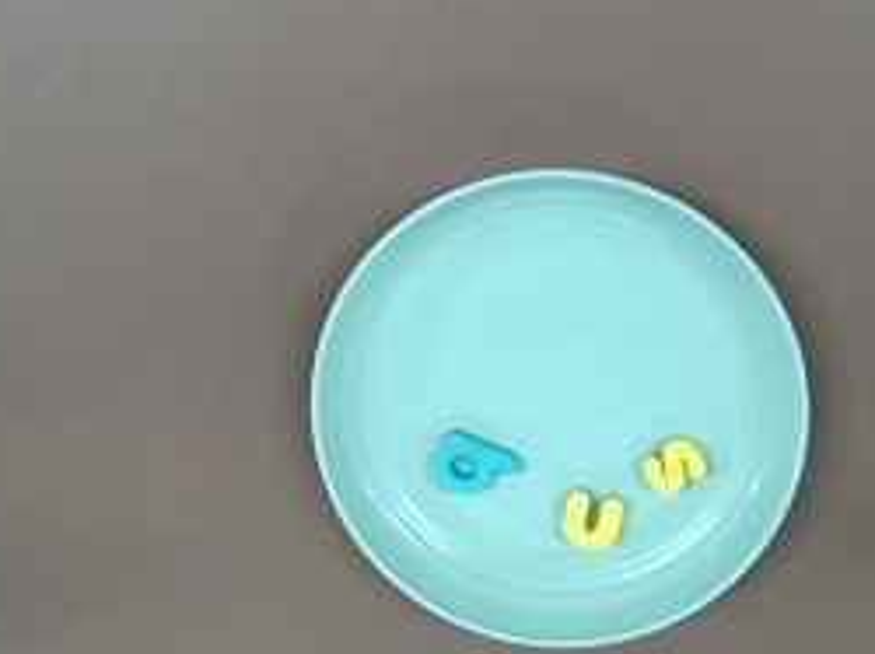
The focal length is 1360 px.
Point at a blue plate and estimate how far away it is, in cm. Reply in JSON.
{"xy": [561, 320], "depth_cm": 55.5}
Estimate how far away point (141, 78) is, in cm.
55.5
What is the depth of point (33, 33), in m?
0.556
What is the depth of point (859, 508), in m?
0.560
